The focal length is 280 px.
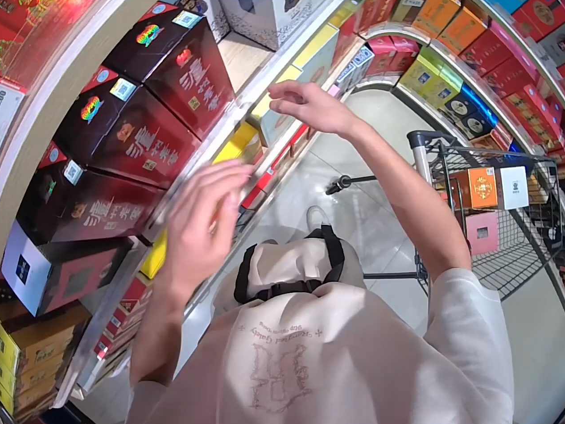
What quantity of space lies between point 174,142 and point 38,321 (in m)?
0.510

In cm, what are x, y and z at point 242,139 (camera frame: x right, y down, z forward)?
(-9.4, -17.3, 63.3)

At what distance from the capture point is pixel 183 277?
296 mm

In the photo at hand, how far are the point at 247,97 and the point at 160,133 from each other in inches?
8.09

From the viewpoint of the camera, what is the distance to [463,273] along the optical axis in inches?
11.43

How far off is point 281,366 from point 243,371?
4.3cm

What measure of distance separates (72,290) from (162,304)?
22.8 cm

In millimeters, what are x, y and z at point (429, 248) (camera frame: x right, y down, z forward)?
(201, 49, 332)

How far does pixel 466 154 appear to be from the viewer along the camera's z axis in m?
1.255

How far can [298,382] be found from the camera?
0.242 m

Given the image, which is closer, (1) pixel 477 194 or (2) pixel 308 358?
(2) pixel 308 358

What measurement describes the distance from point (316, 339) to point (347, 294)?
0.269 feet

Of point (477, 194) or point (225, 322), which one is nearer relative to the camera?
point (225, 322)

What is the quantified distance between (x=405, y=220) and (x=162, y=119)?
462 millimetres

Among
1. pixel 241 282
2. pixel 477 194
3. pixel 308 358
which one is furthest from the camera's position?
pixel 477 194

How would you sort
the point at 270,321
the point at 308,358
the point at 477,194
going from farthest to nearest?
the point at 477,194 → the point at 270,321 → the point at 308,358

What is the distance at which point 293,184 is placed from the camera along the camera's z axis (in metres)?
1.422

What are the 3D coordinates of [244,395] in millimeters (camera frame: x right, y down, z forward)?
(-33, 186, 231)

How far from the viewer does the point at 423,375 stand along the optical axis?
0.656 feet

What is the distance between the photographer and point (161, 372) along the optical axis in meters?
0.340

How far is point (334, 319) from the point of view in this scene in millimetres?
340

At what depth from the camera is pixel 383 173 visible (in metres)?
0.359
